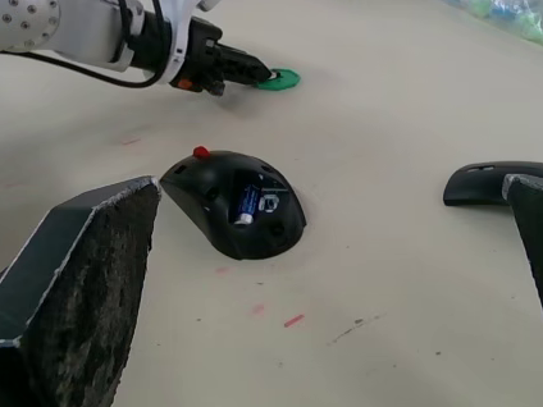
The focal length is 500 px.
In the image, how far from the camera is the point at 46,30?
34.4 cm

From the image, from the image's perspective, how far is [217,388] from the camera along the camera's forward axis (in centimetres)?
22.4

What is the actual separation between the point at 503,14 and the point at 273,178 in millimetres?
473

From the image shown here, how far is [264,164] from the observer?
318 mm

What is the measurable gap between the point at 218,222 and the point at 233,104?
0.191 m

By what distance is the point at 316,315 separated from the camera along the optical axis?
25.3cm

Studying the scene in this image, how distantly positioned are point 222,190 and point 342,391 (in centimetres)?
13.3

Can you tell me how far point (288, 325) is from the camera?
250 mm

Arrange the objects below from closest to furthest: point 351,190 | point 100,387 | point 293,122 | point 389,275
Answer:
point 100,387 < point 389,275 < point 351,190 < point 293,122

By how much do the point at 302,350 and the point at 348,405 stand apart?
34 mm

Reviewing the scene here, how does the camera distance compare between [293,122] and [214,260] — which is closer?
[214,260]

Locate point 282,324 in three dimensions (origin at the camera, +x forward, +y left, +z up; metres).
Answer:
(0.251, -0.005, -0.059)

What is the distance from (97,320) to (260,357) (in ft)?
0.568

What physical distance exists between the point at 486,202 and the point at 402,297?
3.69 inches

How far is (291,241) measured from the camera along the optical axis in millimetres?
293

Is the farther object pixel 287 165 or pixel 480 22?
pixel 480 22

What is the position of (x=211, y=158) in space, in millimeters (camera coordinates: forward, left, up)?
(320, 39, 30)

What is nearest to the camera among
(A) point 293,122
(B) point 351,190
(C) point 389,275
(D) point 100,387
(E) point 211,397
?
(D) point 100,387

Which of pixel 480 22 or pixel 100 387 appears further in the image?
pixel 480 22

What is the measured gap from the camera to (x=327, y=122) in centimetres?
41.6

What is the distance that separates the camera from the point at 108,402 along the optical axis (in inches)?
2.98

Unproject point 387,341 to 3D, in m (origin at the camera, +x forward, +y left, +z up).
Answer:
(0.238, -0.054, -0.065)

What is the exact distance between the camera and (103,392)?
74mm
